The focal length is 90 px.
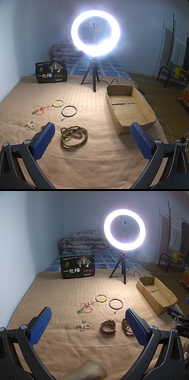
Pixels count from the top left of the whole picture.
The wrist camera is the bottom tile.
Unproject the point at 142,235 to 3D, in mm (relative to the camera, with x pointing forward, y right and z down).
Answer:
(425, 302, -299)

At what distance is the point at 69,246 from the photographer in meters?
1.116

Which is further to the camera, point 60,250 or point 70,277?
point 60,250

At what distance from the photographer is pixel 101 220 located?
4.285 feet

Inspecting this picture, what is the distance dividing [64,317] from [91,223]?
158.1 centimetres

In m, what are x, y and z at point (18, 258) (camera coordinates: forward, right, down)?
(0.364, -0.447, -0.158)

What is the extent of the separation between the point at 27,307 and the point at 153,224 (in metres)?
2.494

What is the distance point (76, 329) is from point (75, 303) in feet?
0.463

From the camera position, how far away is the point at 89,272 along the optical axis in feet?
2.031

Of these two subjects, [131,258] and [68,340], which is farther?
[131,258]

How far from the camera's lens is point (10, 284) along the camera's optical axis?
0.316 meters

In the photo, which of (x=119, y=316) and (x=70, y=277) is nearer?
(x=119, y=316)

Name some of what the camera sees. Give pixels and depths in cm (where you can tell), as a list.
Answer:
- tan blanket (61, 292): 48.3 cm
- black snack bag (78, 266): 58.5 cm
- cream bead bracelet (101, 298)
- white pearl strand (83, 324)
- black tripod (123, 252): 52.4 cm
- small loose pearl (115, 312): 37.7 cm

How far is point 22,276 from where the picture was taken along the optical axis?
1.403ft

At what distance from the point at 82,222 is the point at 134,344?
5.668ft

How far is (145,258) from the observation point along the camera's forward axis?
6.069 feet

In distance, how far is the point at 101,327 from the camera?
304mm

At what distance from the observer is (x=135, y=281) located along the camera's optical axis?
59.7 cm
